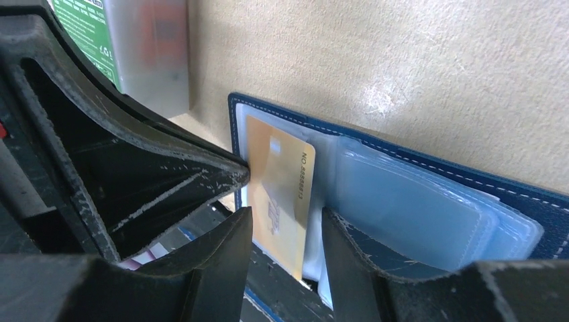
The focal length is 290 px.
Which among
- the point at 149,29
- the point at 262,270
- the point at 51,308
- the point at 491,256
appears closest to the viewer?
the point at 51,308

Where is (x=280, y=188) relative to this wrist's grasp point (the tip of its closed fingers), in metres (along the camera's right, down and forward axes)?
(-0.003, -0.013, 0.012)

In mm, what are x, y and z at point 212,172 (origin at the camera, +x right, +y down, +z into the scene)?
(-40, 4, 151)

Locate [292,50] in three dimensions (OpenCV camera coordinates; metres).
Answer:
(0.001, -0.051, 0.129)

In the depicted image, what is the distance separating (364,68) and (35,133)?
0.11m

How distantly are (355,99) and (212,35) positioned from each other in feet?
0.30

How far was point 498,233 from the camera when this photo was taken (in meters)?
0.10

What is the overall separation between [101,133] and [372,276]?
0.317ft

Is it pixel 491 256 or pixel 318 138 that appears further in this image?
pixel 318 138

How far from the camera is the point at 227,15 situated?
5.76 inches

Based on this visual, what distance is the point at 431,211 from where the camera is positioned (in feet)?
0.36

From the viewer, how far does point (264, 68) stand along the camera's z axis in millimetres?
144

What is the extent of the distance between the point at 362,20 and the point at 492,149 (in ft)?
0.20

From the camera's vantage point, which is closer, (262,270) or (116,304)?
(116,304)

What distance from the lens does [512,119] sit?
0.09 m

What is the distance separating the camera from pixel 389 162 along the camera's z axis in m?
0.12

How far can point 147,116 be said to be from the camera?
0.12 metres

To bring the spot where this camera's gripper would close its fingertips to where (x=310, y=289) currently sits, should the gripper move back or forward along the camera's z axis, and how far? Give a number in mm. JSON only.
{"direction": "forward", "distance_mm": 38}

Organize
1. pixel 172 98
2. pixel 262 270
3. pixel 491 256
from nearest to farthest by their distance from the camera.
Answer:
pixel 491 256
pixel 172 98
pixel 262 270

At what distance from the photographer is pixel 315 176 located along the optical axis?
5.68 inches

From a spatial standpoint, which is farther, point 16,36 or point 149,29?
point 149,29

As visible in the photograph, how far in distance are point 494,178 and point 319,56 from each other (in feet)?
0.26

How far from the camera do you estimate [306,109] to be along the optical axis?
0.14 metres

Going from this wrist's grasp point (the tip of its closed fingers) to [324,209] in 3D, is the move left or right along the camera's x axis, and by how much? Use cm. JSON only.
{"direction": "right", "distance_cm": 1.8}

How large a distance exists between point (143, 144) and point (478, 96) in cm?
11.6

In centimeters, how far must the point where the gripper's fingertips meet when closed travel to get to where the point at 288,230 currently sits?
2.4

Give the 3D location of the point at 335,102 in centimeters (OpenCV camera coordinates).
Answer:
(1.9, -2.7, 12.5)
